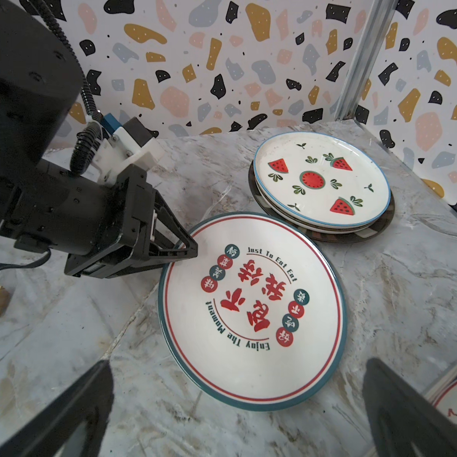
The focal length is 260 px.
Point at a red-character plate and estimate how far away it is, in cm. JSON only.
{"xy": [253, 310], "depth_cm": 27.9}
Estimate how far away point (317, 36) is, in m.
0.515
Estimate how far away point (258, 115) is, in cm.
59.6
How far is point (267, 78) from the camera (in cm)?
54.4
